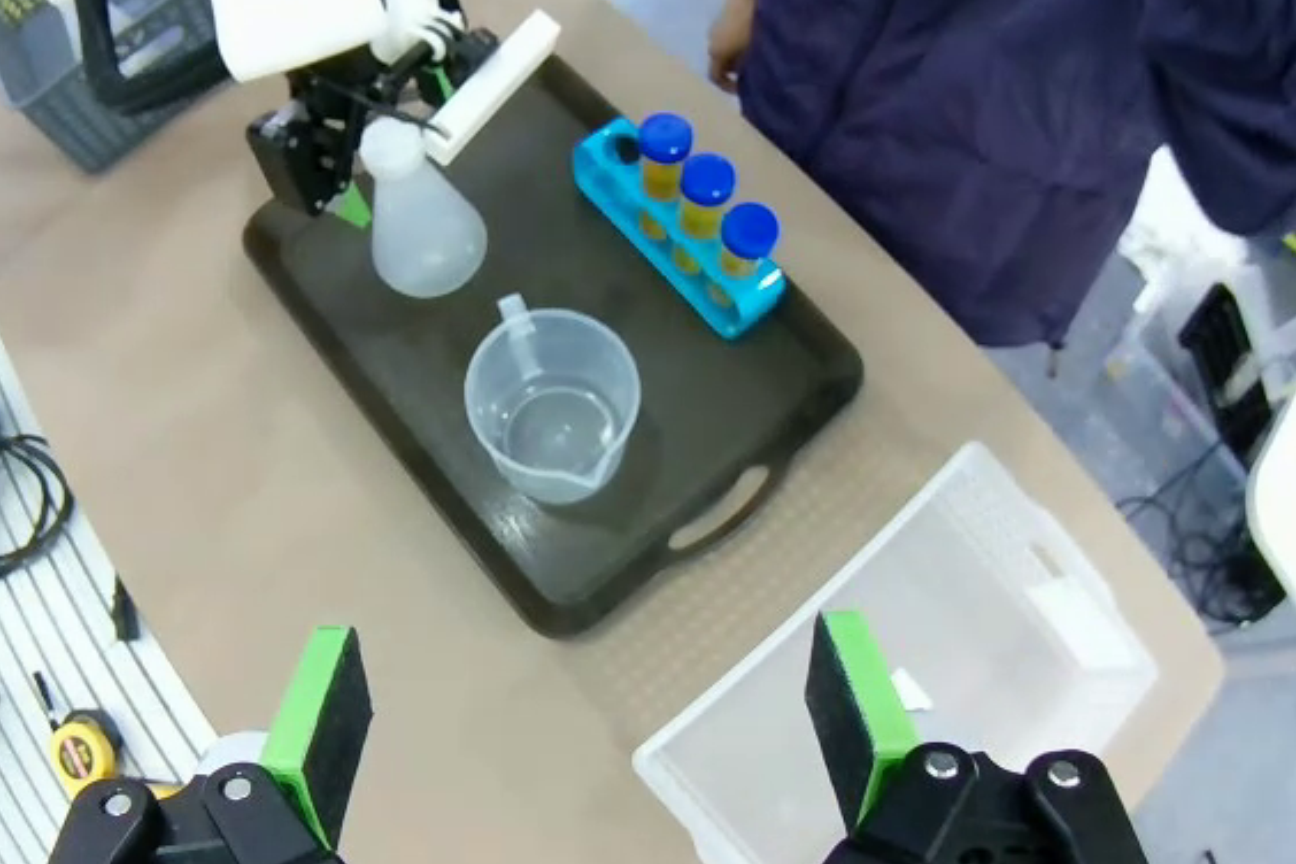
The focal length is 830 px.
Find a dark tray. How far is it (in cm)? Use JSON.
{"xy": [729, 407], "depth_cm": 56.4}
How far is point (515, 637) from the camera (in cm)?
52.4
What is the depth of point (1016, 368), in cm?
152.4
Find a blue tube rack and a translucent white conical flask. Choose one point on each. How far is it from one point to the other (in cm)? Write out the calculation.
Blue tube rack: pixel (607, 180), depth ≈ 56.6 cm
Translucent white conical flask: pixel (428, 235), depth ≈ 53.4 cm
Gap in the image plane ≈ 12.7 cm
Depth gap = 56.6 - 53.4 = 3.2 cm
Straight-line distance = √(gap in the image plane² + depth gap²) = √(12.7² + 3.2²) = 13.1 cm
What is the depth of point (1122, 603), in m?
0.516
